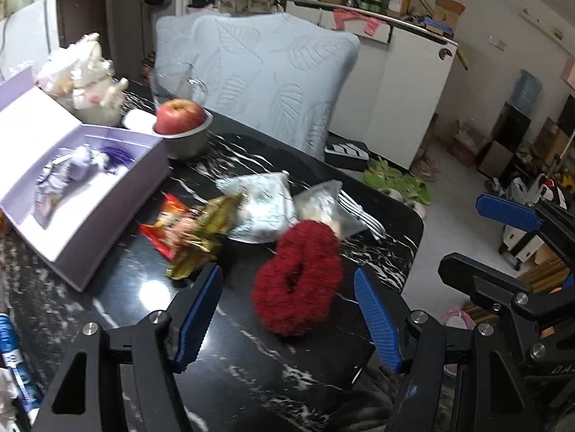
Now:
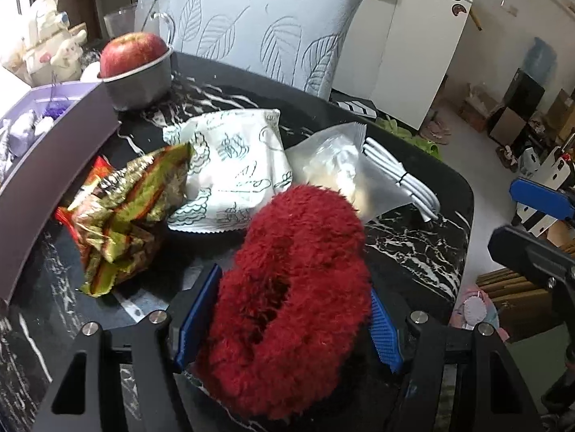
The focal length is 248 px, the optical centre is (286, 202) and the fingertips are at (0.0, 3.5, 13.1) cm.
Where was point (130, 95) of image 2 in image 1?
[180, 149]
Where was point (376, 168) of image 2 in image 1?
[345, 209]
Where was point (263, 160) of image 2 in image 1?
[280, 204]
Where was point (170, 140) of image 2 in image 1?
[223, 189]
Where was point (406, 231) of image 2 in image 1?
[365, 246]
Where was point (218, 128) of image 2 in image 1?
[254, 185]
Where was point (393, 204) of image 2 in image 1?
[356, 230]
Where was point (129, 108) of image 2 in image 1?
[178, 157]
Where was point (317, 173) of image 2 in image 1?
[310, 212]
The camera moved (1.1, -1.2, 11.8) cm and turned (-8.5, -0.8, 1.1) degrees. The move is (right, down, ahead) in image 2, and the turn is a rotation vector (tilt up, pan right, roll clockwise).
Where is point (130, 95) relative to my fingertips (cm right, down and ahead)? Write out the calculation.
In image 1: (180, 149)
Lens distortion: too large to triangulate
Estimated depth ≈ 20.3 cm
Right of the camera ≈ -16.2 cm
Down from the camera ≈ -11.1 cm
From the fingertips = (right, down, depth) − fingertips = (-16.2, -11.1, 20.3) − (0.0, 3.5, 13.1) = (-16.2, -14.6, 7.2) cm
Between the fingers? no
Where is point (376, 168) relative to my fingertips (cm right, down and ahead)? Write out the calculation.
In image 1: (345, 209)
Lens distortion: too large to triangulate
Estimated depth ≈ 15.1 cm
Right of the camera ≈ 5.8 cm
Down from the camera ≈ -2.2 cm
From the fingertips = (right, down, depth) − fingertips = (5.8, -2.2, 15.1) − (0.0, 3.5, 13.1) = (5.8, -5.7, 2.0) cm
Between the fingers? no
